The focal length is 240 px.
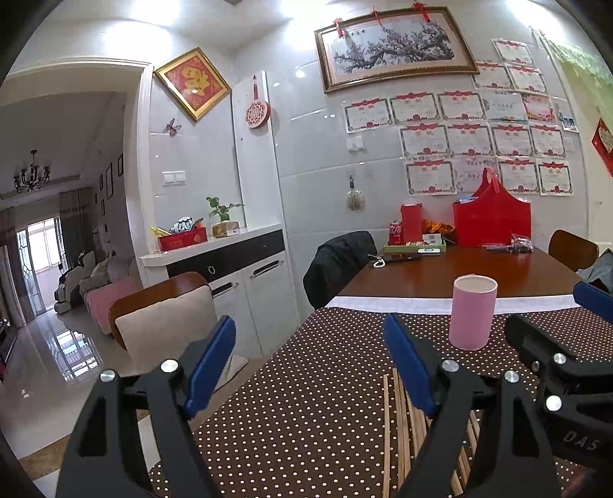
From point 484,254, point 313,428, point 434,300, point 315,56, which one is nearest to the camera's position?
point 313,428

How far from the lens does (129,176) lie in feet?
3.43

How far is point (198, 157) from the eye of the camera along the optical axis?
1337 mm

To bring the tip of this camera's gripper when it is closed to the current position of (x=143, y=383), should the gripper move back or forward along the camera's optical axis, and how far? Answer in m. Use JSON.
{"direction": "back", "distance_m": 0.069}

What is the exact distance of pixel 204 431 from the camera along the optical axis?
22.6 cm

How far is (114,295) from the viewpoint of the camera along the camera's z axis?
171.9cm

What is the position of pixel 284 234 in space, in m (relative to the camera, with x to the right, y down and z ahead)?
(-0.165, -0.149, 1.615)

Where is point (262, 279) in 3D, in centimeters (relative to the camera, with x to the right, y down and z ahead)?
(-27.9, 13.9, 141.6)

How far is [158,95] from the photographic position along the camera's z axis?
3.229 feet

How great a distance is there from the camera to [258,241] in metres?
1.40

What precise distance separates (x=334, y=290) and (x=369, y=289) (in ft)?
0.66

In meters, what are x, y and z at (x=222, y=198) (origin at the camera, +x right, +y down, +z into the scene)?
(-0.602, -0.408, 1.548)

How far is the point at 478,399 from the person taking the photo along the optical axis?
55 mm

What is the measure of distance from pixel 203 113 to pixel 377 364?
1740 millimetres

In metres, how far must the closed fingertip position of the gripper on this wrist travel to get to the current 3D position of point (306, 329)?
0.37

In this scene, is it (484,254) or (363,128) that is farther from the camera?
(363,128)

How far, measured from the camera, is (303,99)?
1.30 metres

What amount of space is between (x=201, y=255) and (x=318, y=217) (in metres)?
0.76

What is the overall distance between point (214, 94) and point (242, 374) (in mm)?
1812

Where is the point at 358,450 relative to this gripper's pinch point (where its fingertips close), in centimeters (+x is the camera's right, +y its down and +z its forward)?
(5.6, 18.2, 6.2)

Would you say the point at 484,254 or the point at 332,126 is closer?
the point at 484,254

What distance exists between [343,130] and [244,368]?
1.34 meters

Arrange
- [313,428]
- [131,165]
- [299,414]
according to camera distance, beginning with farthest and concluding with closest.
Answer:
[131,165], [299,414], [313,428]

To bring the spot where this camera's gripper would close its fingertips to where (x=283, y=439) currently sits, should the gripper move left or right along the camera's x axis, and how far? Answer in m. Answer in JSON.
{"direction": "left", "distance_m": 0.030}

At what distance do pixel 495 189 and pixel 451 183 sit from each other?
0.30 metres

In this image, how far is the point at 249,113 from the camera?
4.671 ft

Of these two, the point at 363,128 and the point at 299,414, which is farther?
the point at 363,128
